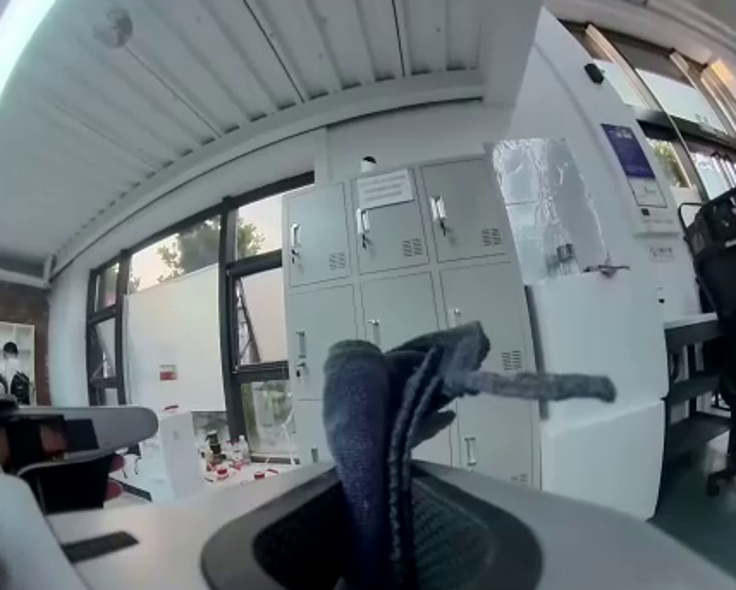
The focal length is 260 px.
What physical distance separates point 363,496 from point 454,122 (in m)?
1.963

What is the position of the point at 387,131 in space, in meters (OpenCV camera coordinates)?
(0.124, -1.089, 1.609)

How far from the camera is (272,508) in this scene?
0.191 ft

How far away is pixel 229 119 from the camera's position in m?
1.688

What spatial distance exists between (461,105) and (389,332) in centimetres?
166.5

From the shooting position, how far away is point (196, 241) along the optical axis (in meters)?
2.171

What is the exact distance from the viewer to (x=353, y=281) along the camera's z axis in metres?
0.960

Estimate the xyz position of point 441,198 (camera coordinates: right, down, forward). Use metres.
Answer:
(0.275, -0.372, 0.956)

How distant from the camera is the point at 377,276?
3.098ft

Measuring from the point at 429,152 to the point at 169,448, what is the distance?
242.5cm

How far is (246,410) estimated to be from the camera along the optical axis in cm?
172.3

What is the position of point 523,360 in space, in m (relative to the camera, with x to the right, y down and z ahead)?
(0.528, 0.210, 0.773)

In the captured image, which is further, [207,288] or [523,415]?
[207,288]

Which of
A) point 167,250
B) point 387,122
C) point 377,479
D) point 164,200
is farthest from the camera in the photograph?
point 167,250

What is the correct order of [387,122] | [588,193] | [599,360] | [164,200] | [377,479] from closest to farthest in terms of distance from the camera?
[377,479] < [599,360] < [588,193] < [387,122] < [164,200]

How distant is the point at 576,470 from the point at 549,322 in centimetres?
51.1

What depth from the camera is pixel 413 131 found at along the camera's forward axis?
1.568 metres

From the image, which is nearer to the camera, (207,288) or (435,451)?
(435,451)

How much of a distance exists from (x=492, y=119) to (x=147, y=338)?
3.414 m

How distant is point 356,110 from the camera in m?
1.602

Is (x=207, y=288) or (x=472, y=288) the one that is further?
(x=207, y=288)

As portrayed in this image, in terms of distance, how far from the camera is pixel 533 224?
0.902 m

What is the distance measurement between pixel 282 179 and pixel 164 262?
1.484m
